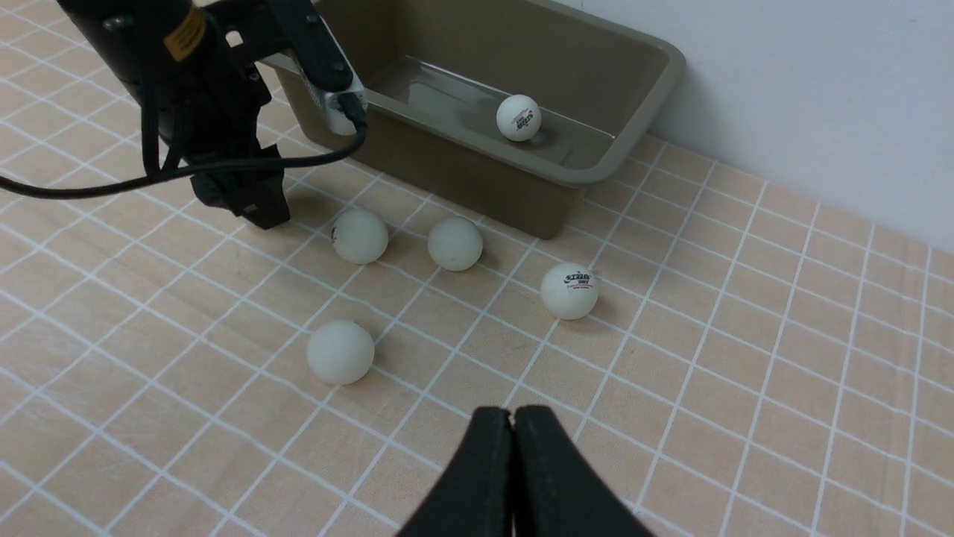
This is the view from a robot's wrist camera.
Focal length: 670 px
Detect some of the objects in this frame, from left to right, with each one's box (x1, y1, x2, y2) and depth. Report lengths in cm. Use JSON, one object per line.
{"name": "brown storage bin", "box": [266, 0, 685, 239], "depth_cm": 67.6}
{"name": "white ping pong ball", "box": [306, 321, 374, 385], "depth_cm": 40.1}
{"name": "white ping pong ball", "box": [332, 209, 388, 265], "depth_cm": 47.0}
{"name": "white ping pong ball", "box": [428, 216, 483, 271], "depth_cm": 47.5}
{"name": "white ping pong ball", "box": [496, 95, 542, 142], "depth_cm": 58.7}
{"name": "white ping pong ball", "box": [540, 263, 598, 320], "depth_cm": 45.2}

